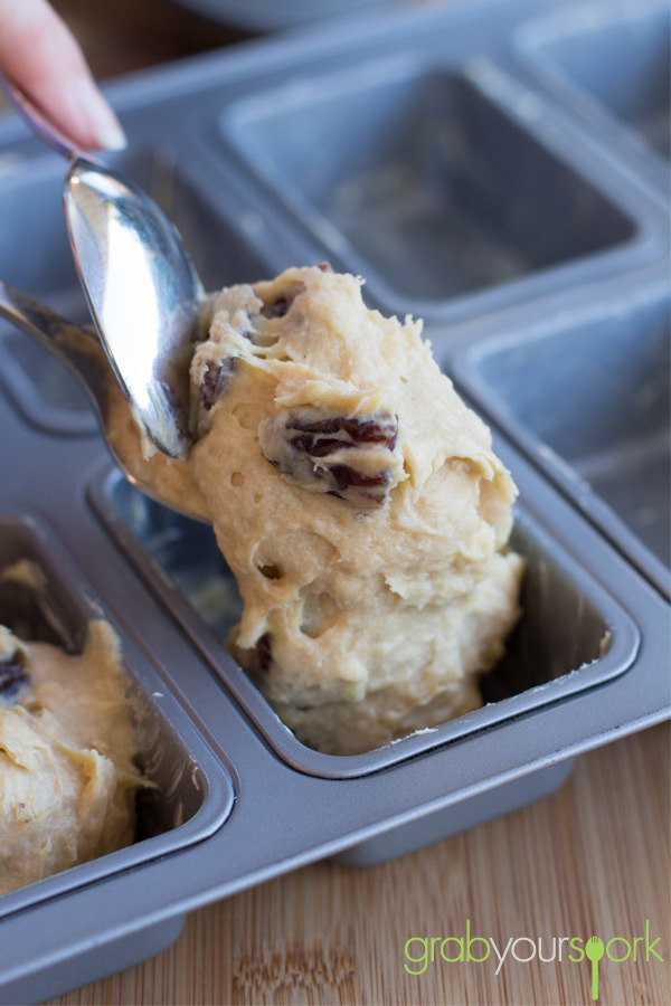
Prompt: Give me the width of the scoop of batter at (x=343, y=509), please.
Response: 45mm

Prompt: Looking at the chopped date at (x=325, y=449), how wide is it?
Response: 12mm

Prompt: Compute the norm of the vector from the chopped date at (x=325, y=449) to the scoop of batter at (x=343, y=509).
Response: 11mm

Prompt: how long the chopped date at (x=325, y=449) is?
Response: 20mm

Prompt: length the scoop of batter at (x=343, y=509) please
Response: 74mm

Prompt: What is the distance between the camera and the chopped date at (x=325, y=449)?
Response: 235mm

